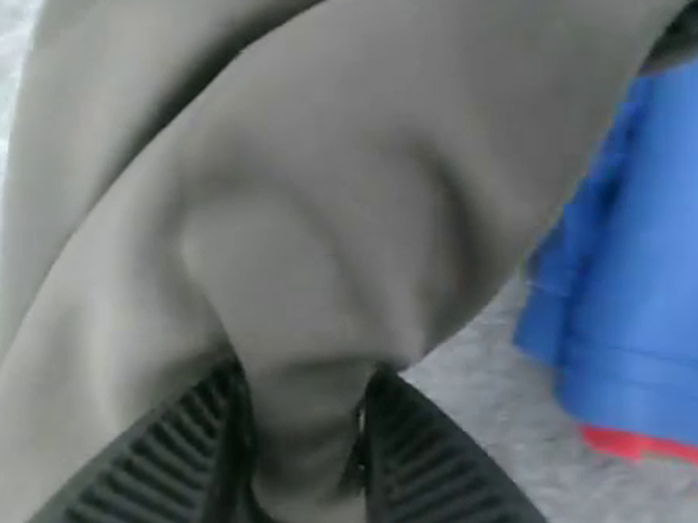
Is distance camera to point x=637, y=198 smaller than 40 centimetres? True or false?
true
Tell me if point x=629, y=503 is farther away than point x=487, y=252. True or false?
true
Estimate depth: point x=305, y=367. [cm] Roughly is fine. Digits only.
12
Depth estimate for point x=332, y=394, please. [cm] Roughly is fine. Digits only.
12
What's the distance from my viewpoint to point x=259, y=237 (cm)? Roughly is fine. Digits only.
12
